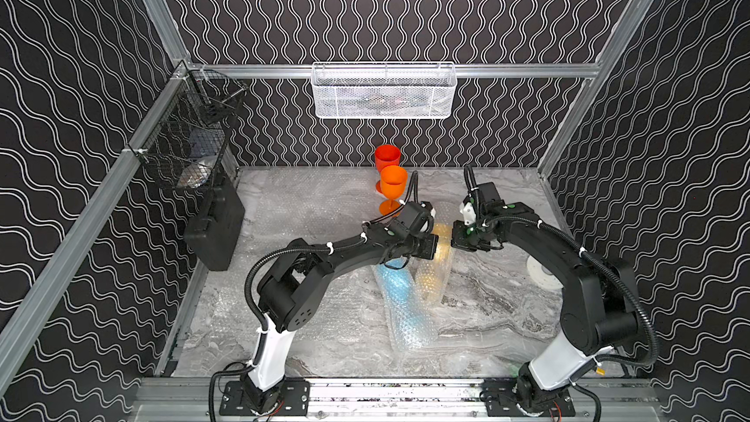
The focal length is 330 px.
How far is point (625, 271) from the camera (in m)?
0.480
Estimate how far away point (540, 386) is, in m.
0.641
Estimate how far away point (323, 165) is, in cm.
126.0
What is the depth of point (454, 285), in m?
0.945
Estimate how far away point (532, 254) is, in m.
0.599
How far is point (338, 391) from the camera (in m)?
0.781
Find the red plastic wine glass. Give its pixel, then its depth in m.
(388, 154), 1.084 m
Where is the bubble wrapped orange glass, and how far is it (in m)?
(355, 319), 0.878 m
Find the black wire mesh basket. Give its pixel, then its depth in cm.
(184, 145), 95.5 cm
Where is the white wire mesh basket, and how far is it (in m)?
(369, 86), 0.610 m
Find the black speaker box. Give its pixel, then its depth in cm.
(213, 235), 83.0 cm
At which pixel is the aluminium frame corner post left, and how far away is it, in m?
(166, 22), 0.830 m
